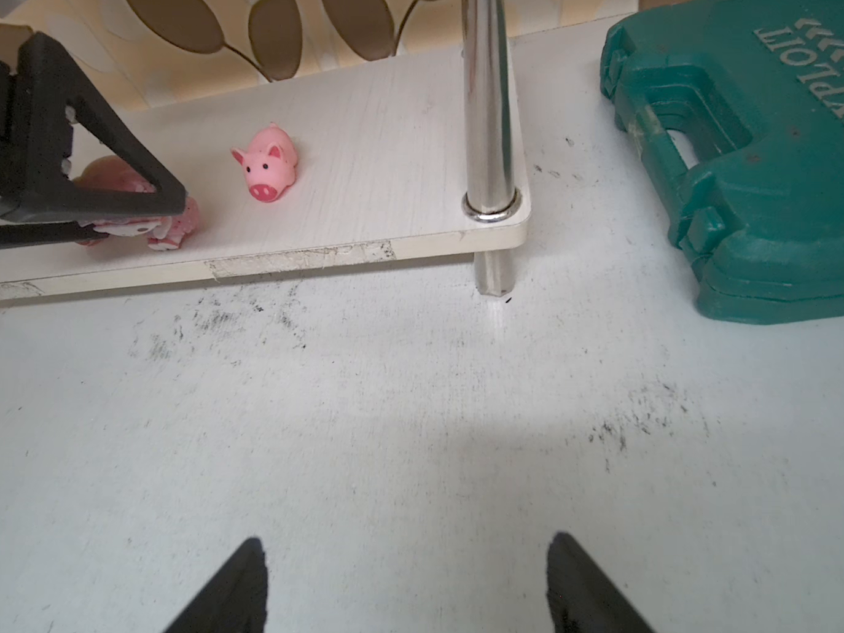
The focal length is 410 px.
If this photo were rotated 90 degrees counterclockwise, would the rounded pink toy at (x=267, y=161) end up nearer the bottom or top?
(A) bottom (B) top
A
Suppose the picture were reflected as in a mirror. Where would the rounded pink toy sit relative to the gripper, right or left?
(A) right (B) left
A
